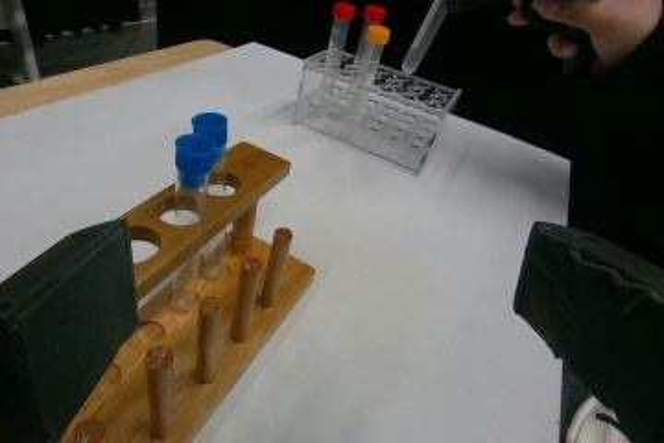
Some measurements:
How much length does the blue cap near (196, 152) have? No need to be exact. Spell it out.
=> two centimetres
